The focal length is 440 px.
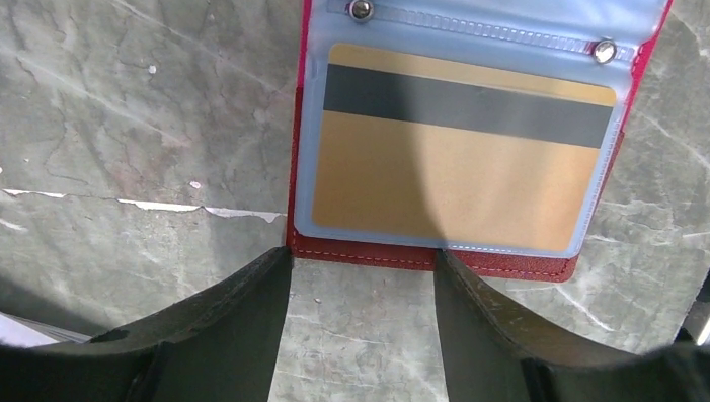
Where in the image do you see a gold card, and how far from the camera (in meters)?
[458, 179], 0.133 meters

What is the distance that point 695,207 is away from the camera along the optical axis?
0.496 feet

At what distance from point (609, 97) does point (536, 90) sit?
23 mm

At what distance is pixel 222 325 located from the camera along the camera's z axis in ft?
0.283

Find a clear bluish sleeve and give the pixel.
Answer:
(498, 12)

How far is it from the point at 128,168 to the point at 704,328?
0.758ft

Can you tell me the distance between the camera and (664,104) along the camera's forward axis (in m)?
0.136

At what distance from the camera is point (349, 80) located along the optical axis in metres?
0.122

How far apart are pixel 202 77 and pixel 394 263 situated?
0.086 metres

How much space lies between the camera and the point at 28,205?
14.5cm

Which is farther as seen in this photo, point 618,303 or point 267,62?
point 618,303

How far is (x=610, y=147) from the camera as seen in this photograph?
5.14 inches

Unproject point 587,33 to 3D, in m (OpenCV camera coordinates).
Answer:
(0.066, -0.047, 0.120)

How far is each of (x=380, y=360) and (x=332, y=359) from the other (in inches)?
0.76

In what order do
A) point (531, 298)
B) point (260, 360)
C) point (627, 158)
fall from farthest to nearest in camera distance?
point (531, 298) > point (627, 158) > point (260, 360)

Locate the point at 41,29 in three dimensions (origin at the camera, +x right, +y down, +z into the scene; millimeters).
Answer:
(-86, -47, 125)

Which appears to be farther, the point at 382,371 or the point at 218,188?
the point at 382,371

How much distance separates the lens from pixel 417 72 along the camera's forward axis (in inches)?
4.80

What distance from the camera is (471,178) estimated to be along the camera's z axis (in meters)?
0.133
